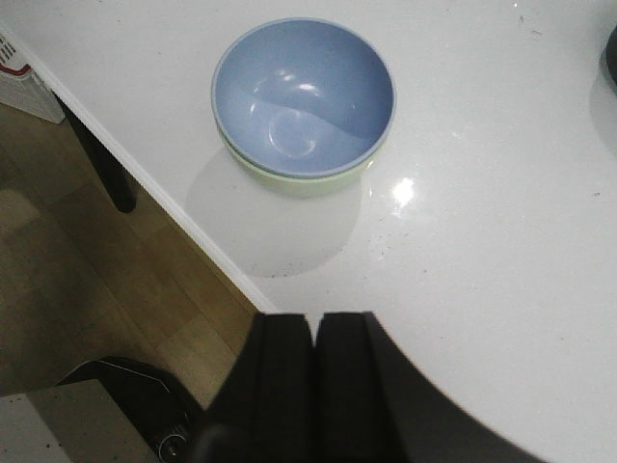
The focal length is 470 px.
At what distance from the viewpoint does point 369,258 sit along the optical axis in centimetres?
36.9

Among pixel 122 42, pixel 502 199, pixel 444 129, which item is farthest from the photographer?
pixel 122 42

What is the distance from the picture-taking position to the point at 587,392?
32.9 centimetres

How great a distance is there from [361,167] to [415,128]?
11.9 centimetres

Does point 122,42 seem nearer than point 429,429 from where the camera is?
No

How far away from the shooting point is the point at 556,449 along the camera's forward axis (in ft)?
1.025

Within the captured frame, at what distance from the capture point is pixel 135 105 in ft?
1.406

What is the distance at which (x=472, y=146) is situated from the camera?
0.422m

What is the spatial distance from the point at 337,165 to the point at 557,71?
258 mm

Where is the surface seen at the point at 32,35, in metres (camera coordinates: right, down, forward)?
(-0.263, -0.179, 0.462)

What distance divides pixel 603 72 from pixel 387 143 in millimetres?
239

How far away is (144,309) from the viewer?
110.0 centimetres

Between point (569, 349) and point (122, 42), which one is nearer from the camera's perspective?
point (569, 349)

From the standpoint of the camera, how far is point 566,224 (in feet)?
1.277

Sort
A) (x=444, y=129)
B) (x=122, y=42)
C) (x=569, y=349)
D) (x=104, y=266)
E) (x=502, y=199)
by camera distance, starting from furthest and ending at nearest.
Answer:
(x=104, y=266), (x=122, y=42), (x=444, y=129), (x=502, y=199), (x=569, y=349)

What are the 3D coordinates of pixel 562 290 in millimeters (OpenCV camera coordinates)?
(195, 53, 363)

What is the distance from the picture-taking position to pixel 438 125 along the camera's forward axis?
16.98 inches

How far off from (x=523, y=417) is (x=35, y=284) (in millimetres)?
1111

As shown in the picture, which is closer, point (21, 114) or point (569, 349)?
point (569, 349)

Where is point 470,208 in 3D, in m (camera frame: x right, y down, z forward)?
(0.136, -0.009, 0.392)

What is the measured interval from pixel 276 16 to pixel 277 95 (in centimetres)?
13.4

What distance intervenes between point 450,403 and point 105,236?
47.89 inches

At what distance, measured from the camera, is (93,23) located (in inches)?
18.57
